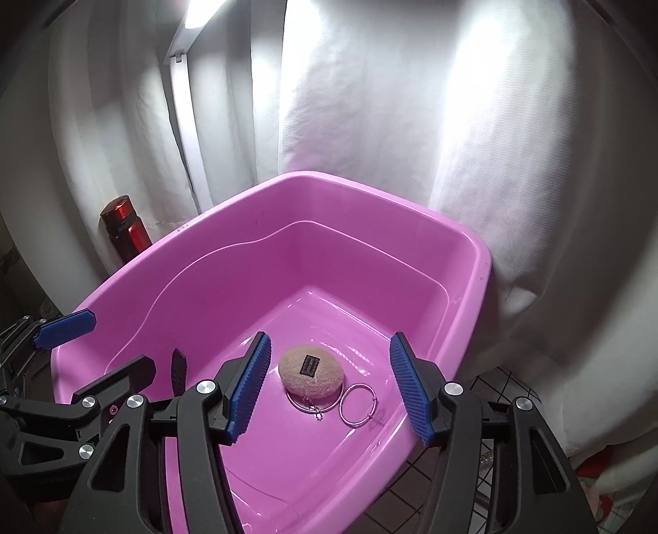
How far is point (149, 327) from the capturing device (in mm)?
214

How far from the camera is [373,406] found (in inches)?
10.81

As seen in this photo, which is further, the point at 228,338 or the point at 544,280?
the point at 228,338

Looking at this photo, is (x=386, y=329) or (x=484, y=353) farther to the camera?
(x=386, y=329)

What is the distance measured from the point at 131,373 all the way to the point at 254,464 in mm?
211

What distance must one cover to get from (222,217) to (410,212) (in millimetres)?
192

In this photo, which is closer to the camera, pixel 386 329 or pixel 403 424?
pixel 403 424

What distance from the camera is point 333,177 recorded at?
0.916 ft

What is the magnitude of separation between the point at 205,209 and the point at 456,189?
1.424 ft

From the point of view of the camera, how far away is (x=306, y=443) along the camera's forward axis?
0.805 ft

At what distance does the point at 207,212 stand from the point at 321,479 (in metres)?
0.311

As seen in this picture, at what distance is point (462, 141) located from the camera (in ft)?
0.583

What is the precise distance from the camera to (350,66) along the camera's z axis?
20.4cm

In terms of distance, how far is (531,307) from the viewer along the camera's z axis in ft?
0.604

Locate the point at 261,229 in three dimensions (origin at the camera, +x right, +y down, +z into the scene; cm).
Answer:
(-8.1, -6.0, 29.2)

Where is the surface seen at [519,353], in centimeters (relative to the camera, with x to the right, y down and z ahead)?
(26.4, 10.2, 26.9)

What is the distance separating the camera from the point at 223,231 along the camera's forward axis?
25.3 centimetres
